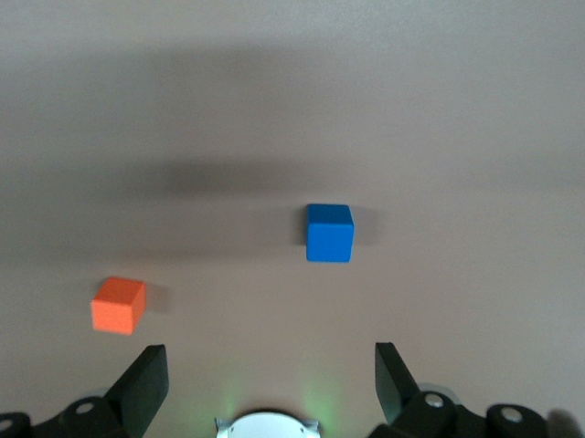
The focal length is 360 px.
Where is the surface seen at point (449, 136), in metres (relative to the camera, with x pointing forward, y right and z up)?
(0.375, 0.164, 0.090)

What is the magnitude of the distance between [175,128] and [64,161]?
0.14m

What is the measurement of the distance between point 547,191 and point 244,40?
372mm

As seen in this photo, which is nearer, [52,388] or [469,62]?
[469,62]

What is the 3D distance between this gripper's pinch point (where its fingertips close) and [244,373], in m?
0.45

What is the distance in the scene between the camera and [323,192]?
0.41 meters

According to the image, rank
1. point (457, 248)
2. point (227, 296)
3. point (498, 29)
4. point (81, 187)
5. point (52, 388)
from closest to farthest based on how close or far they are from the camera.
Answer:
1. point (498, 29)
2. point (81, 187)
3. point (457, 248)
4. point (227, 296)
5. point (52, 388)

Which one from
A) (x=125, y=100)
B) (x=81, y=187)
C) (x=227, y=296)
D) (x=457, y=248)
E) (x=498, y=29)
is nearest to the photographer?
(x=498, y=29)

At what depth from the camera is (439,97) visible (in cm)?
35.5

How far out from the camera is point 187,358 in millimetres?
550

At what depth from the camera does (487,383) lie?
57.1 centimetres

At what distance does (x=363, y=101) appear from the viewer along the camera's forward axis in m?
0.36

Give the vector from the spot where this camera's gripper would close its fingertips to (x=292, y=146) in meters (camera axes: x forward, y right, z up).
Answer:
(0.219, 0.008, 0.140)

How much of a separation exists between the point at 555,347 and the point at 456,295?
0.651 feet

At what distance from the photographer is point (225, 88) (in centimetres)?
35.4

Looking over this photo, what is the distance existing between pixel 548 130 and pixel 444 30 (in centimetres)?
15.8

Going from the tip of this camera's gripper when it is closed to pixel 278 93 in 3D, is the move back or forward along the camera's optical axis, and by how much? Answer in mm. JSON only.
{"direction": "forward", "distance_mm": 192}

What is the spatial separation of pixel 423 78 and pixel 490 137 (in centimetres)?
10.0

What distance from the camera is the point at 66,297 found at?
49.2 centimetres

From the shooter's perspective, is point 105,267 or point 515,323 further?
point 515,323

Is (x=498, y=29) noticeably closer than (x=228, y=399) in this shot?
Yes

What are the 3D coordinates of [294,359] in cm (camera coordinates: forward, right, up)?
(54.9, 0.0, -21.7)

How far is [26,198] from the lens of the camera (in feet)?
1.37

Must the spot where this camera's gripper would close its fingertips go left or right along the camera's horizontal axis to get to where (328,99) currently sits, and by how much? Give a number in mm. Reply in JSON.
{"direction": "right", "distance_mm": 45}

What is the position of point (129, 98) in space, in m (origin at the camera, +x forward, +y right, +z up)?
(0.360, -0.169, 0.126)

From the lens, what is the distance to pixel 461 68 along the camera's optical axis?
1.122 ft
